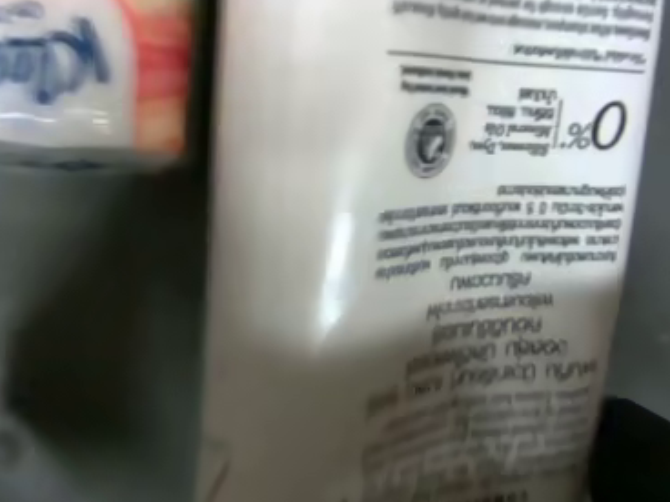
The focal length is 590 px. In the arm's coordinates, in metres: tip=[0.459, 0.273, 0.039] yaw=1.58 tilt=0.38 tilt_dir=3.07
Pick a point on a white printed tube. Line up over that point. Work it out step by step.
White printed tube: pixel (443, 13)
Spot straight below the gripper: (264, 430)
Error right in the image ≈ 0.020 m
Error up in the image ≈ 0.060 m
Image right, in the arm's axes = (cos(yaw), sin(yaw)) = (cos(1.58), sin(1.58)) = (-0.009, 1.000)
Image up, in the arm's axes = (-sin(yaw), cos(yaw)) = (-1.000, -0.009)
Move = error right · image right + error up · image up = 0.020 · (-0.009, 1.000) + 0.060 · (-1.000, -0.009) = (-0.060, 0.019) m
Goal = tip + move = (0.459, 0.273) + (-0.060, 0.019) = (0.399, 0.292) m
Distance to move = √((-0.060)² + 0.019²) = 0.063 m
Already lined up (within 0.02 m)? 0.063 ≥ 0.02, so no
